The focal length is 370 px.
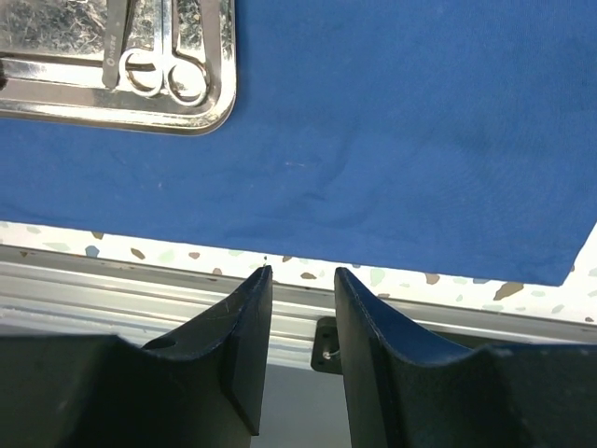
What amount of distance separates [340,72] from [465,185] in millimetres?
111

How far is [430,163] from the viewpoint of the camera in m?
0.24

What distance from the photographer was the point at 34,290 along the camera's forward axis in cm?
35.7

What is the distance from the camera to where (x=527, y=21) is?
0.19 m

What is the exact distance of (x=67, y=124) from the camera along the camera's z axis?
251 mm

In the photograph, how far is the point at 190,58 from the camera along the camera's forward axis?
217mm

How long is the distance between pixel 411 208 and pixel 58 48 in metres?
0.25

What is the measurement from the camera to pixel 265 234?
0.29 metres

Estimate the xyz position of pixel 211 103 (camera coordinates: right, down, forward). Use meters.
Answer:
(-0.059, -0.079, 0.228)

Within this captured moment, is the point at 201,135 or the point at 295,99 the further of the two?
the point at 201,135

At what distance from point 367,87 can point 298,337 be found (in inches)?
9.38

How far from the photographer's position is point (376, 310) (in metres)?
0.10

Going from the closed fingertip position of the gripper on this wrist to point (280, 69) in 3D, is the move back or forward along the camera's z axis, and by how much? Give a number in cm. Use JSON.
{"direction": "forward", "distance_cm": 6.7}

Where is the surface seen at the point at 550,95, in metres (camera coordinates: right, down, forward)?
(0.141, -0.077, 0.208)

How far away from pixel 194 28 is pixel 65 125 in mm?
120

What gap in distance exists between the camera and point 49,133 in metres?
0.26

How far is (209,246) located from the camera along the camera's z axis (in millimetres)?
304

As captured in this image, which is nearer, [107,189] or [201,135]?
[201,135]

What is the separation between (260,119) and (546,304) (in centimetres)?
27.5

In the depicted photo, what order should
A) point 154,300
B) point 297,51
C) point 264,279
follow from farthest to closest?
1. point 154,300
2. point 297,51
3. point 264,279

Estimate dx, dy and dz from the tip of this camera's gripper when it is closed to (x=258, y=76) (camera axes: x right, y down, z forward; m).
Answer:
(-0.027, -0.110, 0.070)

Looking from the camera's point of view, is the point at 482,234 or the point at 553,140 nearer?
the point at 553,140

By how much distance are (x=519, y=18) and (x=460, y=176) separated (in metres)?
0.09

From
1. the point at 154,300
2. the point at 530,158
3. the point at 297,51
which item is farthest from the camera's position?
the point at 154,300

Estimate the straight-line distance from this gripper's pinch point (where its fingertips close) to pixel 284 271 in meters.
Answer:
0.17

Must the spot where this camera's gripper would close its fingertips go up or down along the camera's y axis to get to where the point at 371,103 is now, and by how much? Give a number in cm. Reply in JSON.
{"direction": "up", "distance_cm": 9.5}

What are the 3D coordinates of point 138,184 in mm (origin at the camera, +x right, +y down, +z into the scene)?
(-125, -34, 273)
